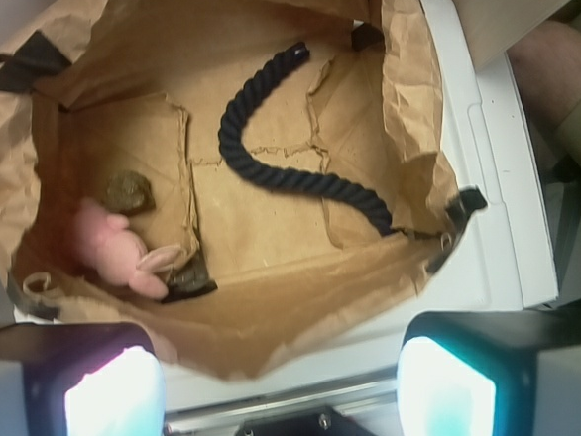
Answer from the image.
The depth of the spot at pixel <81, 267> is 22.0 centimetres.
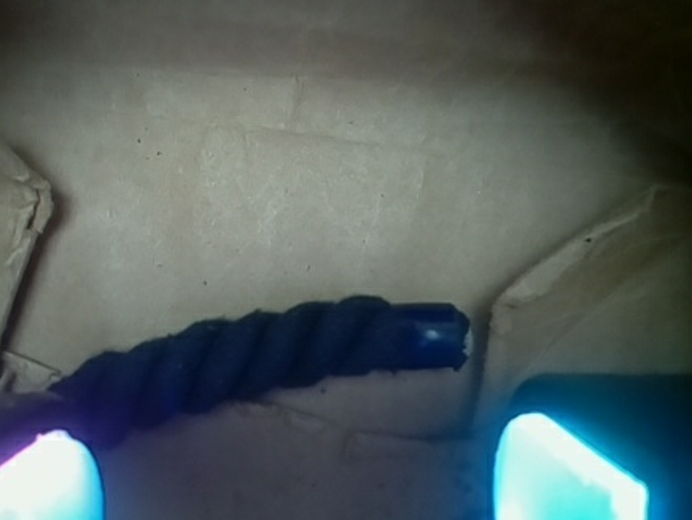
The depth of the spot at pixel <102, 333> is 11.0 centimetres.
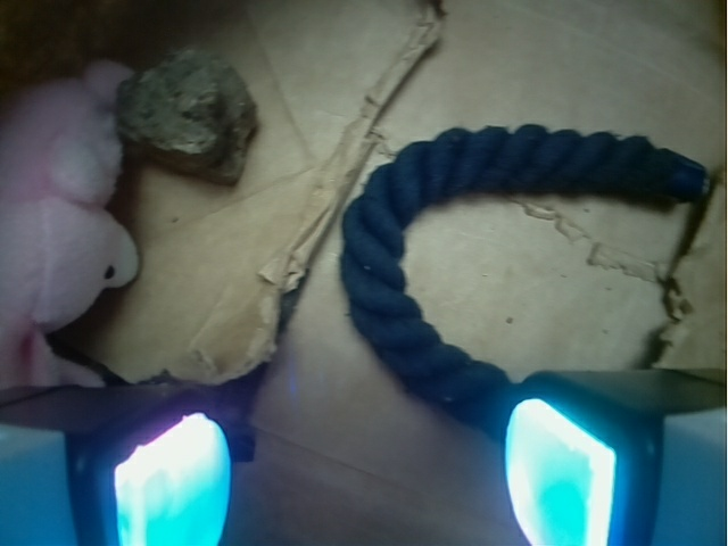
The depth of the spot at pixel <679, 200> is 10.0 centimetres.
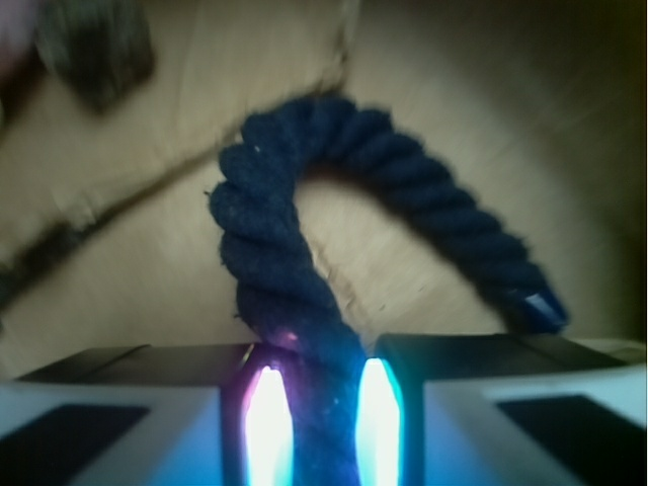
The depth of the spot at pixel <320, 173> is 10.7 centimetres.
